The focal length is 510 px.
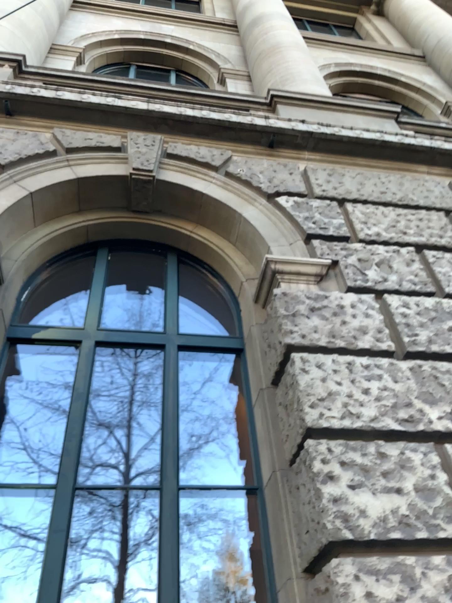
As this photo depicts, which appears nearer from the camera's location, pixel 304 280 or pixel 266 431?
pixel 266 431

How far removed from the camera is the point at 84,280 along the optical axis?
408 centimetres

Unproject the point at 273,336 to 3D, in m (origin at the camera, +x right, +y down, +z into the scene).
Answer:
(0.29, 0.25, 3.09)

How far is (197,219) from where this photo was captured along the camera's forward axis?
3.92 metres

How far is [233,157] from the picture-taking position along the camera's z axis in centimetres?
410

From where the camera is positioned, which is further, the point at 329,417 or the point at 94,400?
the point at 94,400

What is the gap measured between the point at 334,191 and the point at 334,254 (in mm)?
818

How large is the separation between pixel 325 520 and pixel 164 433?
1098 mm

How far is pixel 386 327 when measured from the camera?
9.59 ft

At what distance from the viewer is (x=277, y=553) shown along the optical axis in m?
2.49

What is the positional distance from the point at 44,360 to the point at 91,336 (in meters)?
1.46

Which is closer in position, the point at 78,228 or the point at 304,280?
the point at 304,280

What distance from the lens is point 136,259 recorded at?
4.29m

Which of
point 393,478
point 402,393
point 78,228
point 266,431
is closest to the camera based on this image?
point 393,478

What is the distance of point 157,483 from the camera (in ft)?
8.93

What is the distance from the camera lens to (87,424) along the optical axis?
9.61 feet

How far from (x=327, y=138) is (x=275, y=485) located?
3.03m

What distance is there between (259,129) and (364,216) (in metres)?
1.26

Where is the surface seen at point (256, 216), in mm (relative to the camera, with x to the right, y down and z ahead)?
(226, -563, 3613)

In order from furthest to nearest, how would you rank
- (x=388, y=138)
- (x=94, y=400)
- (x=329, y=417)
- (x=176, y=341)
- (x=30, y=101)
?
(x=388, y=138) → (x=30, y=101) → (x=176, y=341) → (x=94, y=400) → (x=329, y=417)

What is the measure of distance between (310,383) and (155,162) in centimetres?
227

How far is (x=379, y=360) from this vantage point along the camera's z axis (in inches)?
107

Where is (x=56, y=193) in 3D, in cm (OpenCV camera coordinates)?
(-120, -73, 360)
